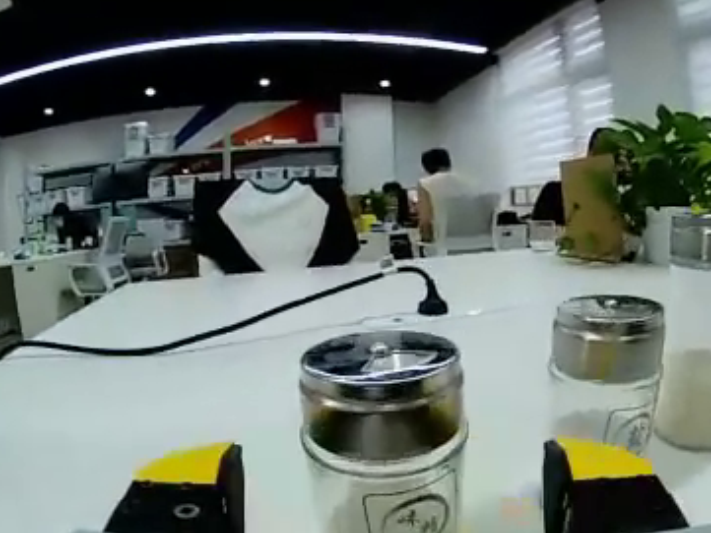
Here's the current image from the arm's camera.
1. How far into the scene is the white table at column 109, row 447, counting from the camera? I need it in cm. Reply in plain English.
In this image, the depth of the white table at column 109, row 447 is roughly 20.3 cm.
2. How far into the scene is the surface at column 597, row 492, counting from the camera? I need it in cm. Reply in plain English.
In this image, the depth of the surface at column 597, row 492 is roughly 6.8 cm.
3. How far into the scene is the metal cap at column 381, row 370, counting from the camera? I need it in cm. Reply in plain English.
In this image, the depth of the metal cap at column 381, row 370 is roughly 9.3 cm.
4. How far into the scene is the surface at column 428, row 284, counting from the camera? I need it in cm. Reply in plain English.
In this image, the depth of the surface at column 428, row 284 is roughly 48.3 cm.
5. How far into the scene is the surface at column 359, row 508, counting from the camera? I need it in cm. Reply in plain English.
In this image, the depth of the surface at column 359, row 508 is roughly 8.9 cm.
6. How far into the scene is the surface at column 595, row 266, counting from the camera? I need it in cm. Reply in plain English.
In this image, the depth of the surface at column 595, row 266 is roughly 77.6 cm.
